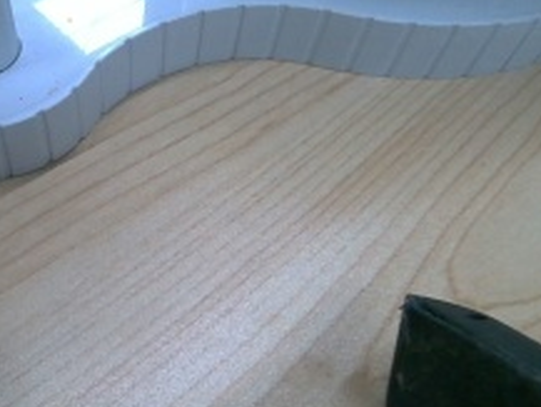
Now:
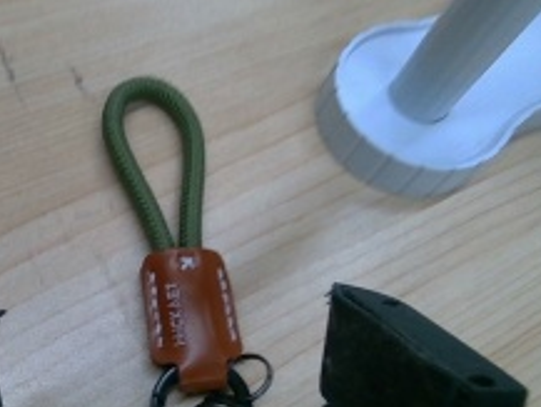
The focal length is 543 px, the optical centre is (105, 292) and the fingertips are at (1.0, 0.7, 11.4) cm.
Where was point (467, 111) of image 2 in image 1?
[39, 55]
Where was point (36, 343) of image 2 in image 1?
out of view
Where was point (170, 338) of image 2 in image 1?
out of view
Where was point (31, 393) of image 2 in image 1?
out of view
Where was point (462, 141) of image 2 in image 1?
[36, 88]
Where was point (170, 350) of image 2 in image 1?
out of view
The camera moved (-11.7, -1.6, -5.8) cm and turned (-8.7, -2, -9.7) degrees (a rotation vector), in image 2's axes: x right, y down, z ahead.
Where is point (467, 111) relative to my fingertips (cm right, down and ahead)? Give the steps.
In image 1: (39, 55)
Lens distortion: small
Without the rotation = (39, 55) rotated by (8.7, 2, 9.7) degrees = (105, -57)
Parallax in x = 105 - 467 = -362 px
Pixels from centre = 105 - 105 = 0 px
Depth = (focal length · move right - pixels from centre · move ahead) / parallax = (543 · (-11.7) - 0 · (-5.8)) / (-362) = (-6353.1 - 0) / (-362) = -6353.1 / (-362) = 17.6 cm
Right of the camera = (x - centre x) · depth / focal length = (467 - 105) · 17.6 / 543 = 11.7 cm
Down from the camera = (y - centre y) · depth / focal length = (111 - 292) · 17.6 / 543 = -5.9 cm
Offset = (right, down, depth) - fingertips = (11.7, -5.9, 17.6) - (1.0, 0.7, 11.4) = (10.7, -6.6, 6.2) cm
Between the fingers? no
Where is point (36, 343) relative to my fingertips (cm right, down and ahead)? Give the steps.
In image 1: out of view, so can't triangulate
Depth ≈ 15.7 cm
Right of the camera = (x - centre x) · depth / focal length = (36 - 105) · 15.7 / 543 = -2.0 cm
Down from the camera = (y - centre y) · depth / focal length = (343 - 292) · 15.7 / 543 = 1.5 cm
Offset = (right, down, depth) - fingertips = (-2.0, 1.5, 15.7) - (1.0, 0.7, 11.4) = (-3.0, 0.8, 4.3) cm
Between the fingers? no
